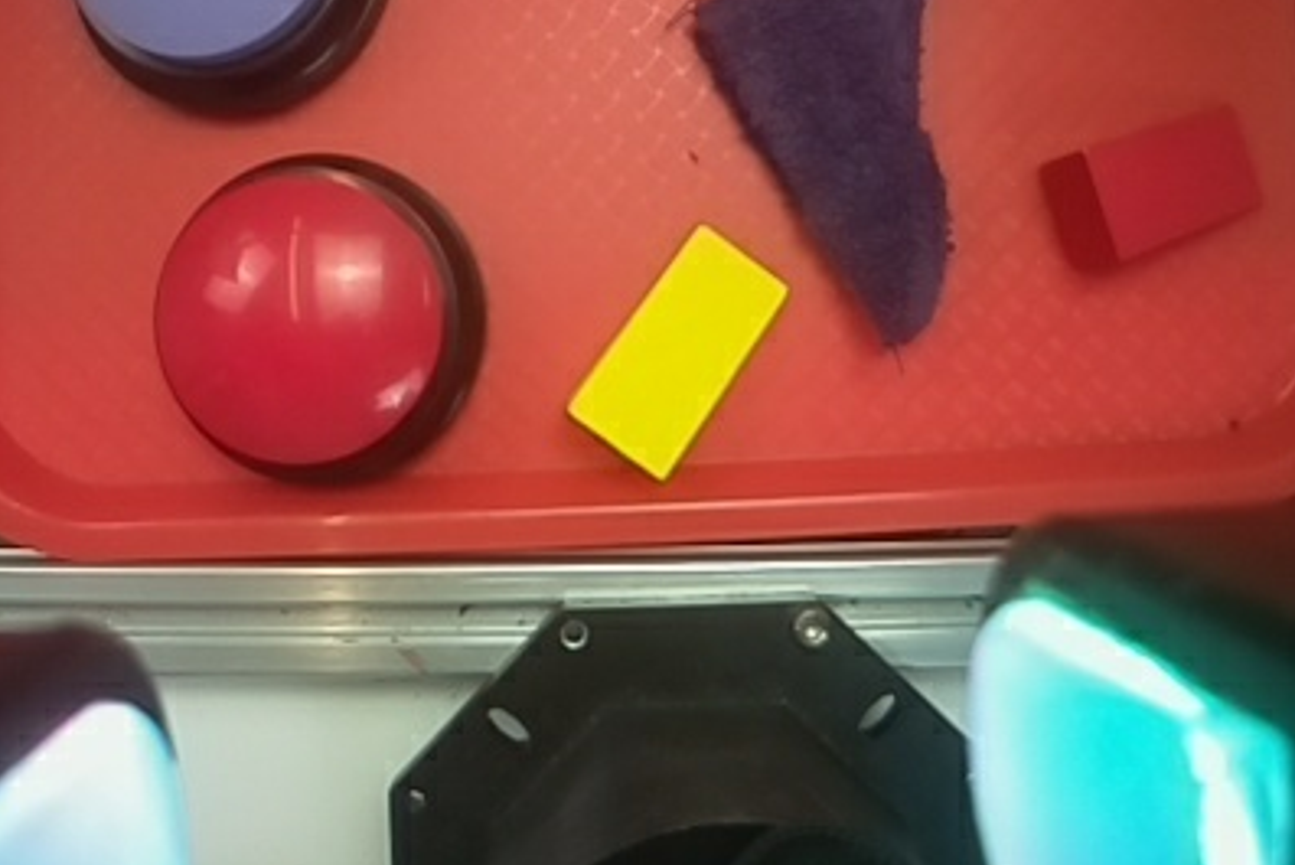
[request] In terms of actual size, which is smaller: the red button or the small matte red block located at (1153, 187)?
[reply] the small matte red block
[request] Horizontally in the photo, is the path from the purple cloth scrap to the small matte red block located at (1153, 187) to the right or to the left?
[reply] right
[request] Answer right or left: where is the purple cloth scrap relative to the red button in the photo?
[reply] right
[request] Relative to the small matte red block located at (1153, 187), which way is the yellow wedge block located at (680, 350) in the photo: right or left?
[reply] left
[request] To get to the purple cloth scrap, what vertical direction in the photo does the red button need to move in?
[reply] up
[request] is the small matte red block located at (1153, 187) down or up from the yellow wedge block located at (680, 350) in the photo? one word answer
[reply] up
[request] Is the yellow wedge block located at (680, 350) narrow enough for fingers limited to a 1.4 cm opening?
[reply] no
